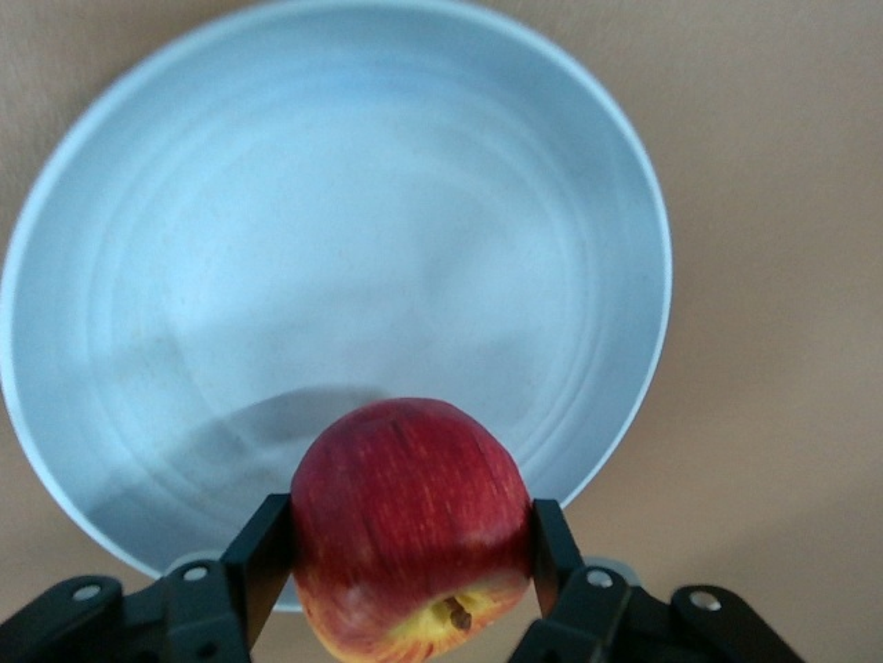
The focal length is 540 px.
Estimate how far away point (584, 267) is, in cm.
19.1
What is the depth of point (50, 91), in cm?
13.0
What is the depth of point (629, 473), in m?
0.263
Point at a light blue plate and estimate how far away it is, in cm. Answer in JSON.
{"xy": [335, 206], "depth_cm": 15.7}
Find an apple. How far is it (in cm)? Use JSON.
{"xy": [411, 503], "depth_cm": 13.0}
